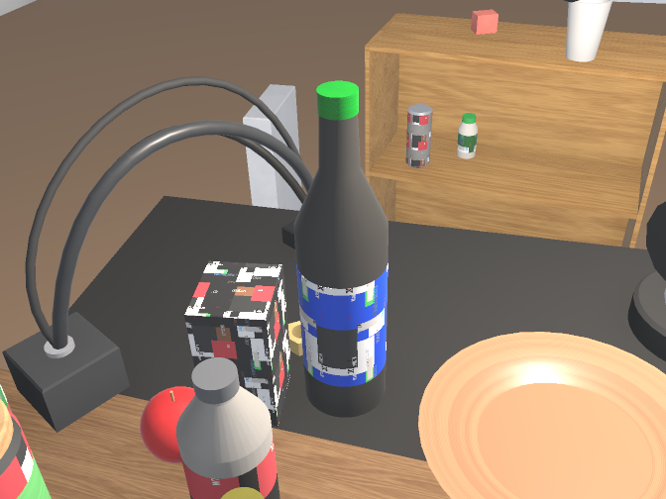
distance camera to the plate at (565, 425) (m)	0.63
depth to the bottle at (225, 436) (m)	0.47
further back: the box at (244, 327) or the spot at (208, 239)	spot at (208, 239)
